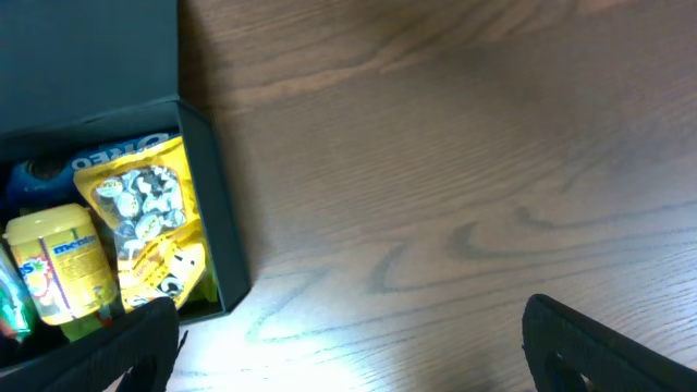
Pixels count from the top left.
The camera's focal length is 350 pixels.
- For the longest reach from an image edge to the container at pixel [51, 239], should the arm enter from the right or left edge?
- right
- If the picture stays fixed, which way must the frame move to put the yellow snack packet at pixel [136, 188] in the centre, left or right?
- left
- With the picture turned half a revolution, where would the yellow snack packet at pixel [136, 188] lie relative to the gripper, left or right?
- right
